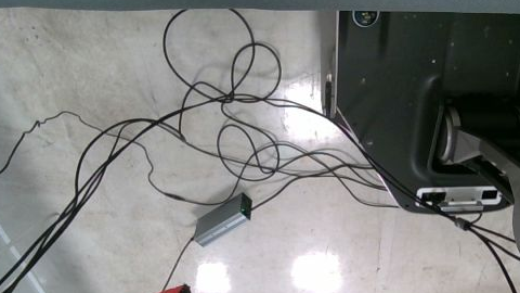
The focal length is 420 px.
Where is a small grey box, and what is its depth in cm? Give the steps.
Location: (226, 216)
Endpoints: (194, 236), (250, 202)
Apparent size = √((250 - 194)² + (236 - 202)²) = 66 px
Actual size ≈ 22.0 cm
Depth = focal length · actual size / apparent size = 420 · 22.0 / 66 = 140.0 cm
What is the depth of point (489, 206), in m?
1.04
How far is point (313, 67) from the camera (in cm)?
114.0
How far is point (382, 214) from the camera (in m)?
1.53
